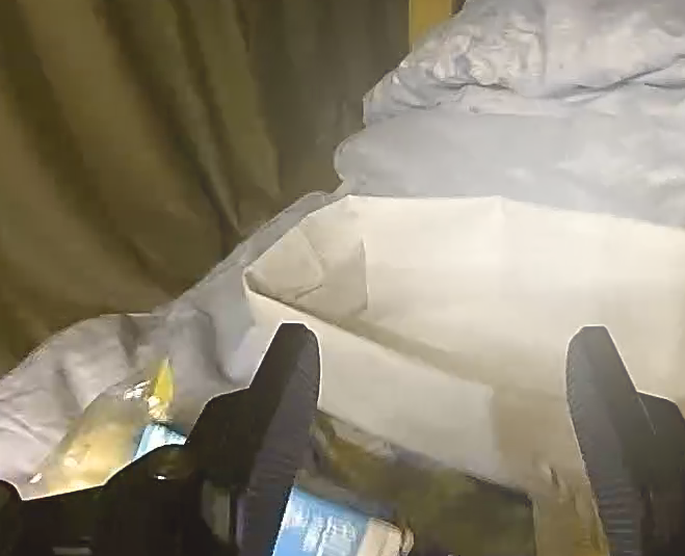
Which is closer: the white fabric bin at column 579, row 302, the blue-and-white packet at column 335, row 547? The blue-and-white packet
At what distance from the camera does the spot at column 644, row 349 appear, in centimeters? 31.7cm
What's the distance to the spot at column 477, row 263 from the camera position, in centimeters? 37.3cm
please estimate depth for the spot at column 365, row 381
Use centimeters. 27.5cm
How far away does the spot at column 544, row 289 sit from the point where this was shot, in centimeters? 35.3cm
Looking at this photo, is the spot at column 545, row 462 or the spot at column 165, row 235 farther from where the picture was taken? The spot at column 165, row 235
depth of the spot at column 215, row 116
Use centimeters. 132.3cm
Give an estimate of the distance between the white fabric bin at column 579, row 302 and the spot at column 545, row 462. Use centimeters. 13.5cm
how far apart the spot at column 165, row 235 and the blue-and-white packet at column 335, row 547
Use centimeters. 109.3cm
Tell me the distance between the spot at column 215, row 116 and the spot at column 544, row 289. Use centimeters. 110.1cm
